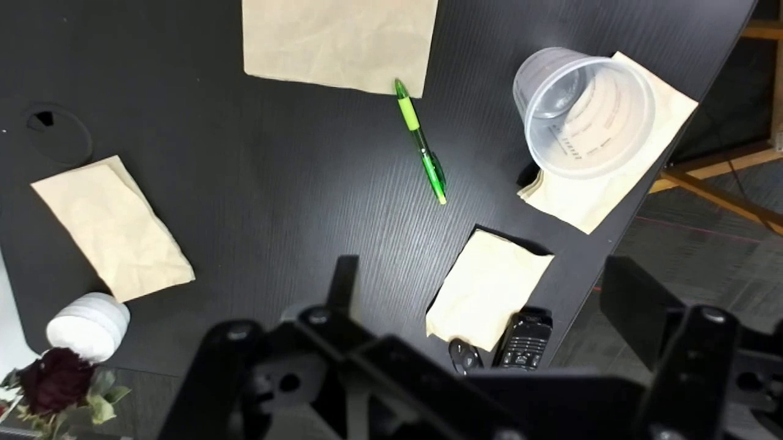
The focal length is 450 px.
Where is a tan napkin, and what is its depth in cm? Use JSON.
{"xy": [336, 42], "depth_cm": 40.7}
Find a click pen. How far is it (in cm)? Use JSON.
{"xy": [419, 140], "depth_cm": 44.8}
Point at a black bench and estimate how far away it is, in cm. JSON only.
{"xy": [294, 152], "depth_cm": 46.2}
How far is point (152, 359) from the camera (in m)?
0.627
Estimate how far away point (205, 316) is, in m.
0.583
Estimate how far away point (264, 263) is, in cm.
53.7
